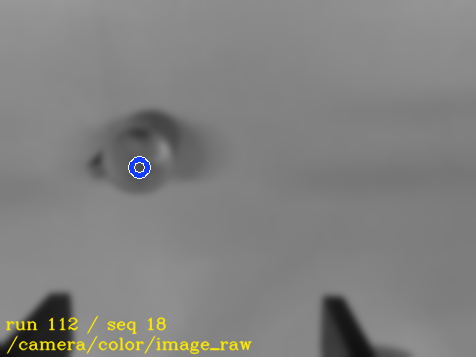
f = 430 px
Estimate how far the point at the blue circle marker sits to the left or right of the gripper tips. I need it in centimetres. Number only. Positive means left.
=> 10.5
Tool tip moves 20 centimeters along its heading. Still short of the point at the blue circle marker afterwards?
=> yes
